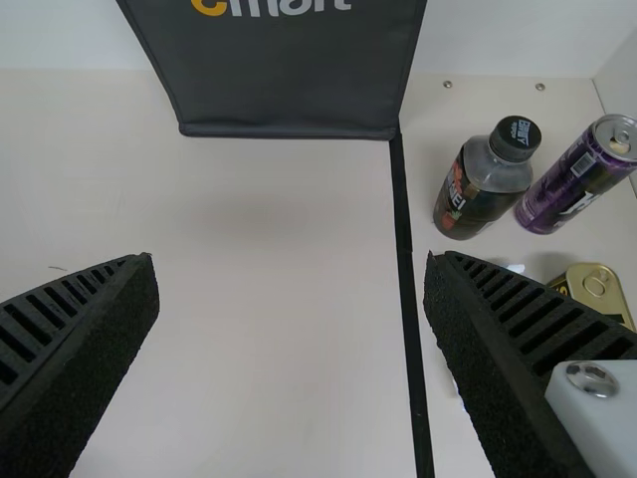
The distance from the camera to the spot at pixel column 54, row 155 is 52 centimeters.
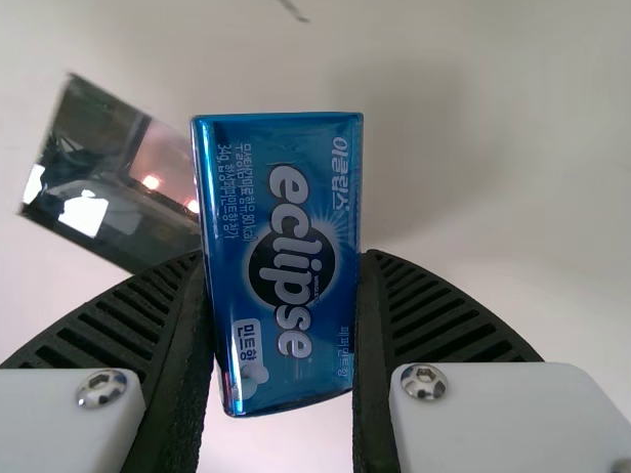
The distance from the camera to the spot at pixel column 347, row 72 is 13 centimeters.
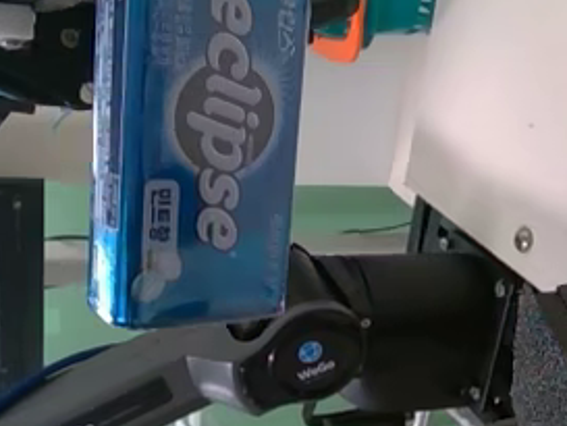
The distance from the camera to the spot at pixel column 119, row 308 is 15 centimeters.
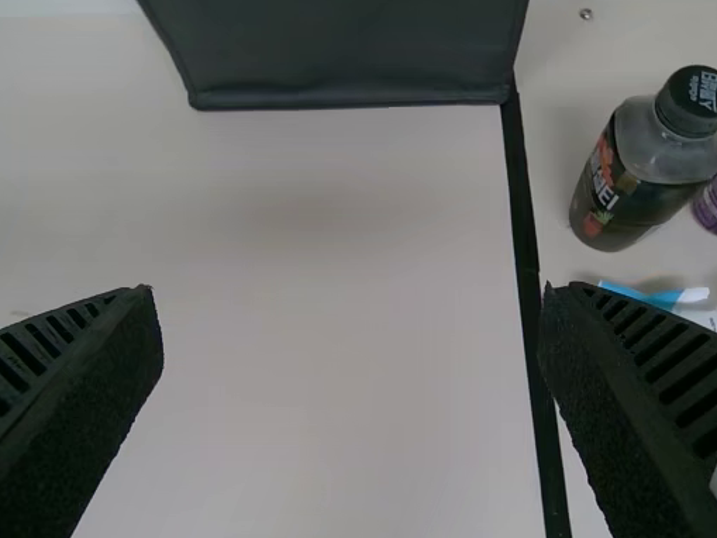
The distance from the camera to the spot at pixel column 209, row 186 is 50 centimeters.
